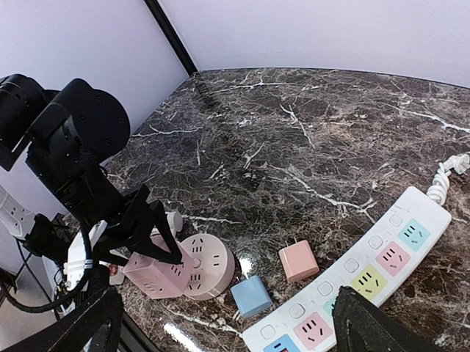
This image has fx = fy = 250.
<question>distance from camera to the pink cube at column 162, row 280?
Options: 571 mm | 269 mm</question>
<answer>269 mm</answer>
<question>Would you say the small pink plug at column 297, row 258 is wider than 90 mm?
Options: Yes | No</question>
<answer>No</answer>
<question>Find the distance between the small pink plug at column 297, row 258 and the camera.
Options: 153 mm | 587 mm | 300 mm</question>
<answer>300 mm</answer>
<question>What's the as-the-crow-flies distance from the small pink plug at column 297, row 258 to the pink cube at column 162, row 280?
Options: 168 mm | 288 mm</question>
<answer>168 mm</answer>
